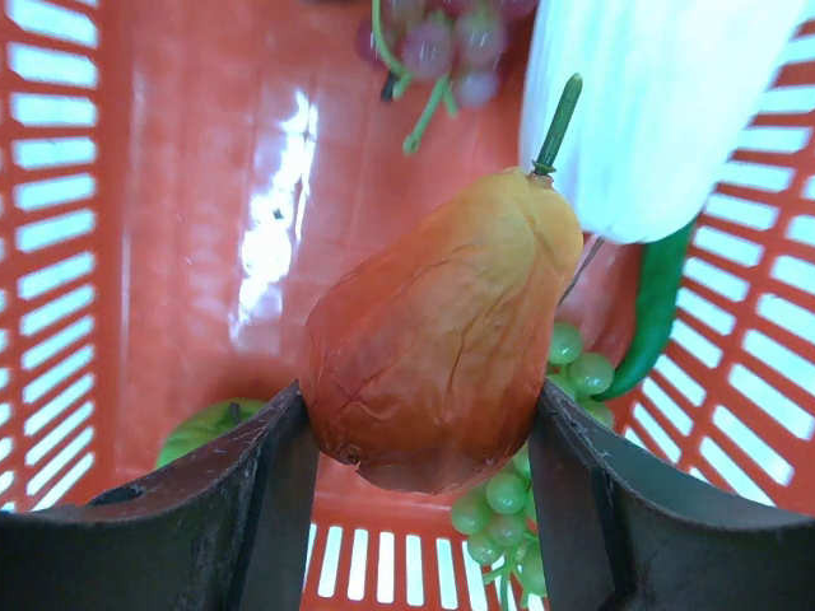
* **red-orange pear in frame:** yes
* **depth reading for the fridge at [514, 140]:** no fridge in view
